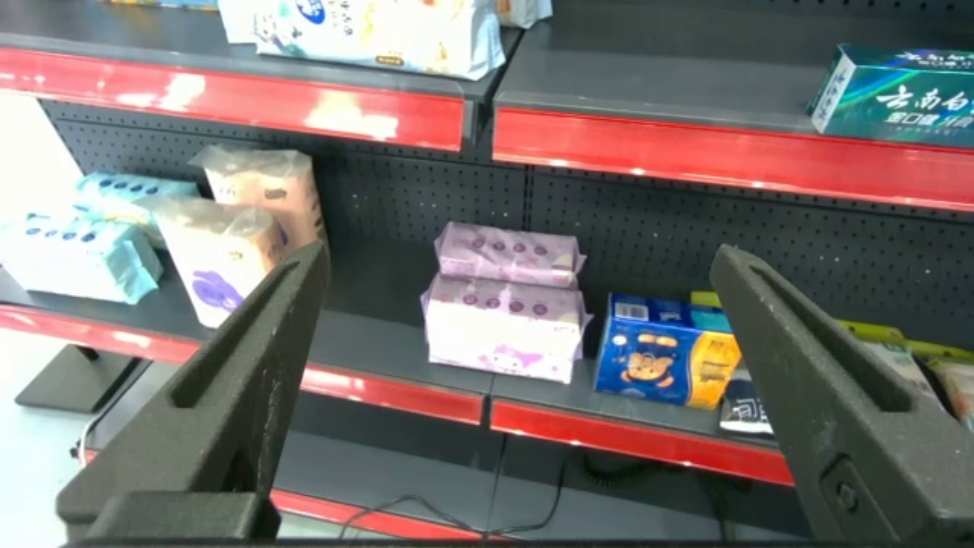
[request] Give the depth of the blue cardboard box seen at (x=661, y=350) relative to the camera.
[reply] Around 60.4 centimetres.
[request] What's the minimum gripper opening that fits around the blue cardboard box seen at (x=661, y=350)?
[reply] About 16.3 centimetres.
